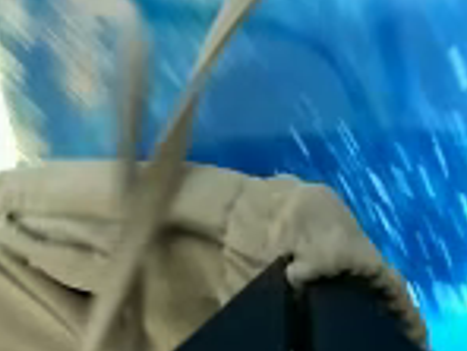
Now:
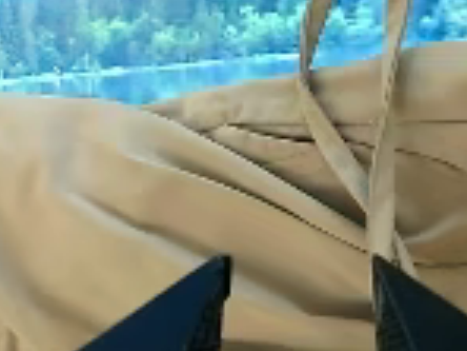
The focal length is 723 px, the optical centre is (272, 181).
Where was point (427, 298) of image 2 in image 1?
on the gripper
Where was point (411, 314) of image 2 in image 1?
on the gripper
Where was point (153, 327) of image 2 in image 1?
on the gripper
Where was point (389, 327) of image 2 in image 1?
on the gripper
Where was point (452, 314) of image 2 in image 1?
on the gripper
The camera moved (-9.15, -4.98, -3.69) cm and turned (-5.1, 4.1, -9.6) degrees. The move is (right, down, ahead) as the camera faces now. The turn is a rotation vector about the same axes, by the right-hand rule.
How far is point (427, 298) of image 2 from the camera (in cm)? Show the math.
In image 1: it moves with the camera, so can't triangulate
Estimated depth ≈ 14.0 cm
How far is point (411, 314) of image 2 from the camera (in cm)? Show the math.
In image 1: it moves with the camera, so can't triangulate
Estimated depth ≈ 13.3 cm
